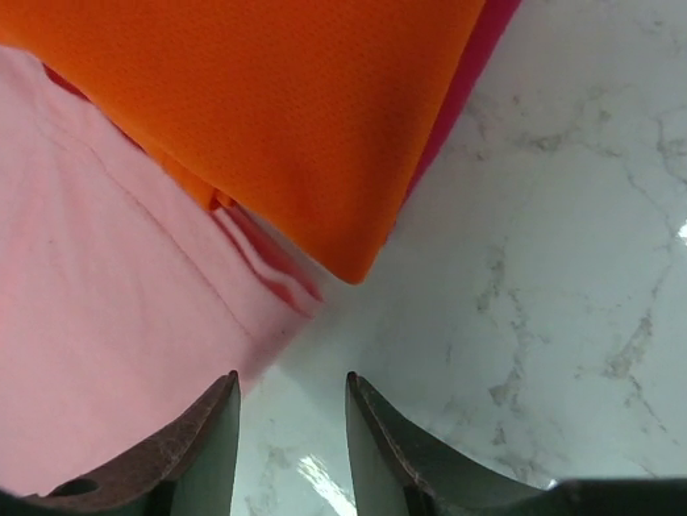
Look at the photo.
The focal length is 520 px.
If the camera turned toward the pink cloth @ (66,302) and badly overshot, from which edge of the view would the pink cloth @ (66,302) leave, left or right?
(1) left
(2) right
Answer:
2
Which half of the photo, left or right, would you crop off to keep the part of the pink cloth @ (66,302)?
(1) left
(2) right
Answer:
2
